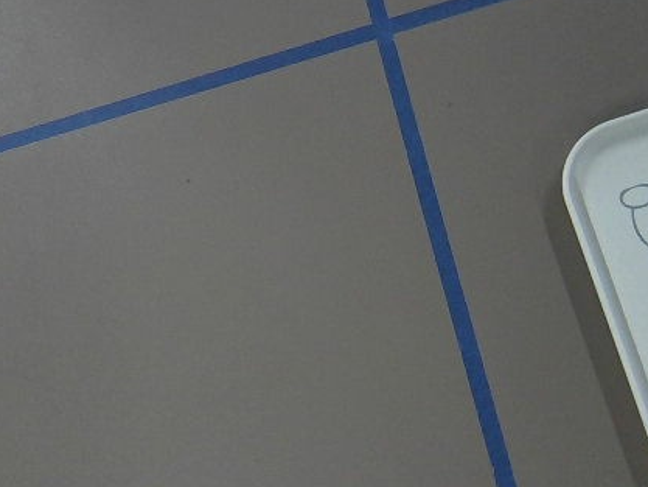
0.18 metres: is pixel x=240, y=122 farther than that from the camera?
Yes.

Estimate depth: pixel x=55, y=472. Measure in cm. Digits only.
41.6

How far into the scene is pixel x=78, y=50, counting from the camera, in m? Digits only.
0.448

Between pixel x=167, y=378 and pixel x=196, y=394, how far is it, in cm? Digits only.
2.0

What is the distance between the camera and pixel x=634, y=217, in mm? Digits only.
390

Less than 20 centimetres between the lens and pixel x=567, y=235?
No.

